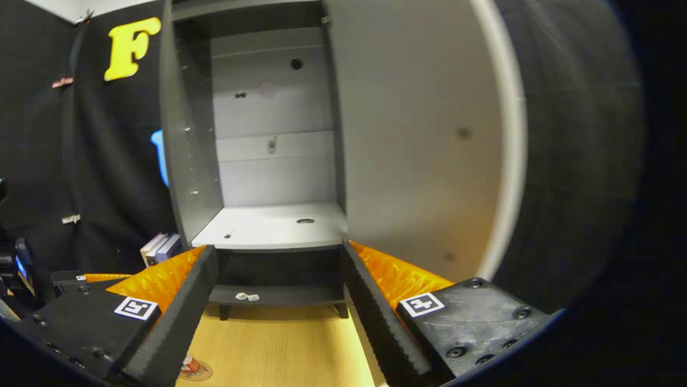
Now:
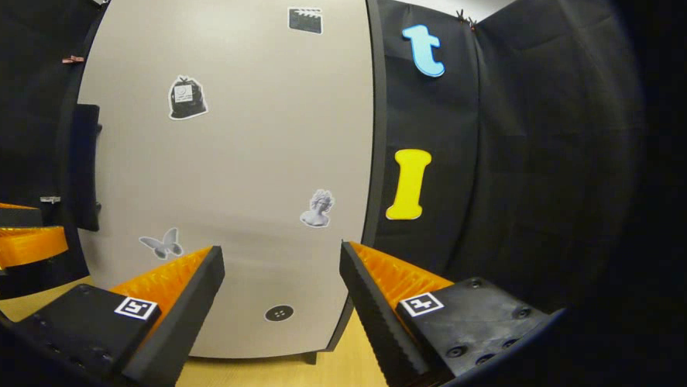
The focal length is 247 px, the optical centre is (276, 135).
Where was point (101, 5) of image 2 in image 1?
[78, 24]
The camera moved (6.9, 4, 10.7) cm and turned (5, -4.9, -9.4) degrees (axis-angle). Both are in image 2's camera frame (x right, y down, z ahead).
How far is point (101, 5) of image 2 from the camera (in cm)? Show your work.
Same point in image 1: (78, 24)
Lens distortion: too large to triangulate
Depth ≈ 88.5 cm
